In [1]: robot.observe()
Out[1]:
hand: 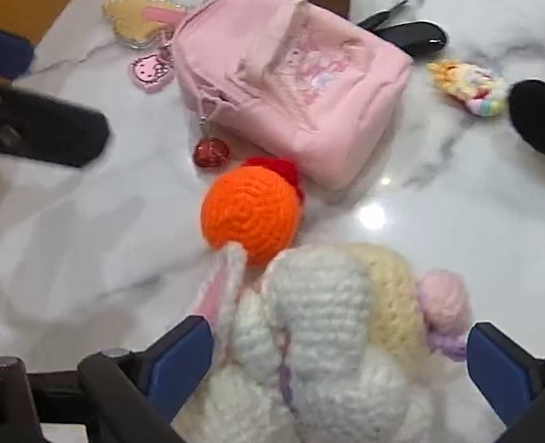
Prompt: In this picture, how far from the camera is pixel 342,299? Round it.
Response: 0.13 metres.

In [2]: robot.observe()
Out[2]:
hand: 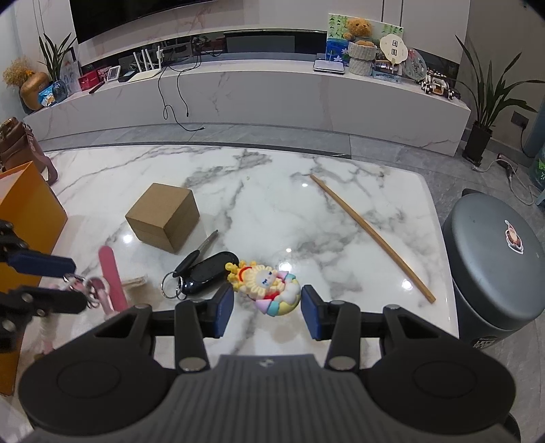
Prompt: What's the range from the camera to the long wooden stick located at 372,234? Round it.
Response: 0.27 metres.

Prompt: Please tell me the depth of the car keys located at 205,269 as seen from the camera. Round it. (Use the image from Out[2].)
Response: 0.24 metres.

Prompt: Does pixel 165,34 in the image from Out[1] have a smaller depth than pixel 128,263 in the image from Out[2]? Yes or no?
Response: No.

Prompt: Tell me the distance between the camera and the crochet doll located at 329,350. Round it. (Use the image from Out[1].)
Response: 0.13 metres.

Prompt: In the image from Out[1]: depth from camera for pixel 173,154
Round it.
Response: 0.27 metres.

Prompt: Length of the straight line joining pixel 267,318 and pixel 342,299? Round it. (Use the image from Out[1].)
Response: 0.02 metres.

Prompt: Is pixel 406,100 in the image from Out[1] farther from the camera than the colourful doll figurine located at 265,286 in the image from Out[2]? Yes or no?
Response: Yes.

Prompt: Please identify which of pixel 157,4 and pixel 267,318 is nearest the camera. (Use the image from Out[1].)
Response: Pixel 267,318.

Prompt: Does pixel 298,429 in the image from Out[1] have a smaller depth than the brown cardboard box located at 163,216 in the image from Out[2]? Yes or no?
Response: Yes.

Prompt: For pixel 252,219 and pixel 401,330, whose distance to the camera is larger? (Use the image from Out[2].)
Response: Pixel 252,219.

